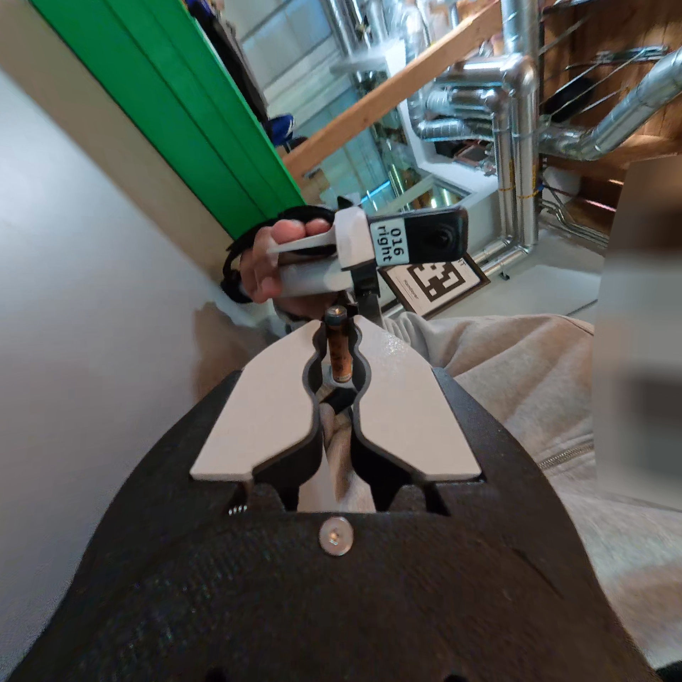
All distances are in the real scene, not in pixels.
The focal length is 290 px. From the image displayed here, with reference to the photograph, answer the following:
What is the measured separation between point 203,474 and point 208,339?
0.499 ft

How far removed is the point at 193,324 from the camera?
0.631 ft

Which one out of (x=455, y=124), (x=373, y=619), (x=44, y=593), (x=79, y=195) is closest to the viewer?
(x=373, y=619)

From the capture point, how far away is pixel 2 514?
74 mm

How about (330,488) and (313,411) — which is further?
(330,488)

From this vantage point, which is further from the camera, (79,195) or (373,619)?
(79,195)

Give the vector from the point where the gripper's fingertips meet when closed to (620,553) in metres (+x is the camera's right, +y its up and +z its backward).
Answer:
(0.212, -0.170, -0.071)

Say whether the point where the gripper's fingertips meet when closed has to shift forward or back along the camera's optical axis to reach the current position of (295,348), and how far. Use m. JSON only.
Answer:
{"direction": "back", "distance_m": 0.040}

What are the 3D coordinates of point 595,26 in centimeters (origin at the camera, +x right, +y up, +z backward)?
(200.4, 248.3, -225.6)

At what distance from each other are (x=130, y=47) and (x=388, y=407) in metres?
0.38

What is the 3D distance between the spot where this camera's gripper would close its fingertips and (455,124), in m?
4.06

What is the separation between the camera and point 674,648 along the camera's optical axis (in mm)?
185

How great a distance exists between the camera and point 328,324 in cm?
13.2

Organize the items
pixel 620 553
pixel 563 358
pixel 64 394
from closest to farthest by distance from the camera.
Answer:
pixel 64 394
pixel 620 553
pixel 563 358

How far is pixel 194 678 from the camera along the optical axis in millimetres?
37

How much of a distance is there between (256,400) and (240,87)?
1806 mm

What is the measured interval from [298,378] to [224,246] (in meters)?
0.29

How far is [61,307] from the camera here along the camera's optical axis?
0.12m

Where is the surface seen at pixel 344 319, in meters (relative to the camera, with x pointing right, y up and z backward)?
(0.001, 0.010, -0.132)

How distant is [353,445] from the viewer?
77 millimetres

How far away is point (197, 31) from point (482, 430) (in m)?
0.37

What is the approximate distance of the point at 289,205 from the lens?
34.4cm

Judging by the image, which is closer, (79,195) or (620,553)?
(79,195)

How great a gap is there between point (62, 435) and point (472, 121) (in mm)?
3977

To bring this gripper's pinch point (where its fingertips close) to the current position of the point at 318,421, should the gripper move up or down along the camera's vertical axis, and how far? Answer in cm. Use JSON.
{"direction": "down", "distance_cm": 3.1}

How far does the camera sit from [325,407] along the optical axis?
0.48 meters

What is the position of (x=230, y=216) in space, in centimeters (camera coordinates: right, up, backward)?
(-13.4, 15.0, -34.5)
